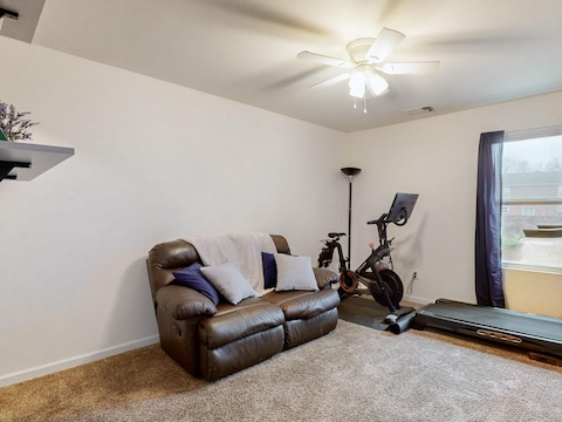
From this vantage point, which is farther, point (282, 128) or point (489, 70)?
point (282, 128)

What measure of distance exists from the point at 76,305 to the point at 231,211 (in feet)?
5.43

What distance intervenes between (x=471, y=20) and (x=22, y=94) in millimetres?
3205

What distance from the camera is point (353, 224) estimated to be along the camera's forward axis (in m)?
5.33

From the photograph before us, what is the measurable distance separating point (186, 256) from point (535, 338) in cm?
311

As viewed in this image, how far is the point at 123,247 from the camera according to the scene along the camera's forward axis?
319 cm

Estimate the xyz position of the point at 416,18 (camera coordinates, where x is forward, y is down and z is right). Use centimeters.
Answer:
(210, -124, 87)

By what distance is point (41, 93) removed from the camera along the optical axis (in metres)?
2.80

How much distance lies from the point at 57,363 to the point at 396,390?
2.59 m

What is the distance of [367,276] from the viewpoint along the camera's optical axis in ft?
13.5

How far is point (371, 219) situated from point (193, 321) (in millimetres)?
3268

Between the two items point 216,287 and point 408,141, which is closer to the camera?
point 216,287

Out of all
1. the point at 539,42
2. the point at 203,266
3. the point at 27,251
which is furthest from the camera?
the point at 203,266

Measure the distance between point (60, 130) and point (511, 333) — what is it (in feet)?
13.5

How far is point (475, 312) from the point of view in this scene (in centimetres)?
337

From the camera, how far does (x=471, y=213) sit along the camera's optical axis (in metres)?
3.94

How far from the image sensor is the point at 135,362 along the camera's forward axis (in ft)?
9.63

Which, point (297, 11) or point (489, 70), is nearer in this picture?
point (297, 11)

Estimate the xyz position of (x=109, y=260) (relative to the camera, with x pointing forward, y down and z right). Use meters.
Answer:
(3.12, 0.43, -1.46)

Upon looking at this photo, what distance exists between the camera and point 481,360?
2.66m

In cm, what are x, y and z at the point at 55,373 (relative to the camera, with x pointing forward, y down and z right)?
(282, 125, -171)

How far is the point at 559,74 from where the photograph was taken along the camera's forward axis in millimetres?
2812

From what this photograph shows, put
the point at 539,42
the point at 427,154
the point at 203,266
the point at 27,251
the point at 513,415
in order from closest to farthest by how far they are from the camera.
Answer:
the point at 513,415 < the point at 539,42 < the point at 27,251 < the point at 203,266 < the point at 427,154
